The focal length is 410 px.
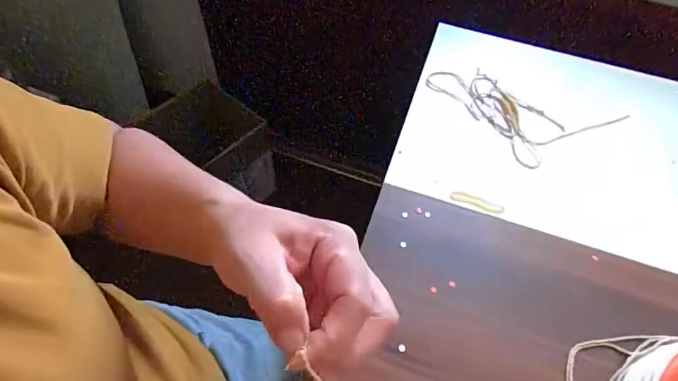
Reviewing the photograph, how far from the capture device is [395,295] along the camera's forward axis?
0.36 m

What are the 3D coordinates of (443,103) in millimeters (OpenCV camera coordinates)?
(125, -104, 492)

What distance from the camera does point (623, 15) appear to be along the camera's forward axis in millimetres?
840

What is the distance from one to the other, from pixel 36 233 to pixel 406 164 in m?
0.32

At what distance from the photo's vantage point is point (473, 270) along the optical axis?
0.37 m

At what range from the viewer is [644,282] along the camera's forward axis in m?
0.38

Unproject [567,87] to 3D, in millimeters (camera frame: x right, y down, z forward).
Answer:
(308, -140, 556)

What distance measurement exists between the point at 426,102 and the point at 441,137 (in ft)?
0.19

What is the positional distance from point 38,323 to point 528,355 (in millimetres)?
340

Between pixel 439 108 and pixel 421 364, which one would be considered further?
pixel 439 108

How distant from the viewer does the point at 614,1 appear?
823 millimetres

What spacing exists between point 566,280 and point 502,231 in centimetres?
6.8

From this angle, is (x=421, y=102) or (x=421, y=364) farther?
(x=421, y=102)

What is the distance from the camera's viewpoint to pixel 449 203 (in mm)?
416

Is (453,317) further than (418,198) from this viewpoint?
No

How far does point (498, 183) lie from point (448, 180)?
5.3cm

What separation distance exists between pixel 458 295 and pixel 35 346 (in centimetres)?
30.0

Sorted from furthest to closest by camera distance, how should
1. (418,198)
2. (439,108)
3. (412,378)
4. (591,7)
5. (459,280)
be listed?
(591,7)
(439,108)
(418,198)
(459,280)
(412,378)

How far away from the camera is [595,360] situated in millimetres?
338

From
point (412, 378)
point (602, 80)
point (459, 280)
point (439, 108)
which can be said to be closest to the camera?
point (412, 378)

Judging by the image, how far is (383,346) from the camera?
0.34 meters

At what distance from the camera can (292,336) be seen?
186mm

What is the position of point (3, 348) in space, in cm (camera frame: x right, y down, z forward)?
(-15.3, 7.2, 18.8)
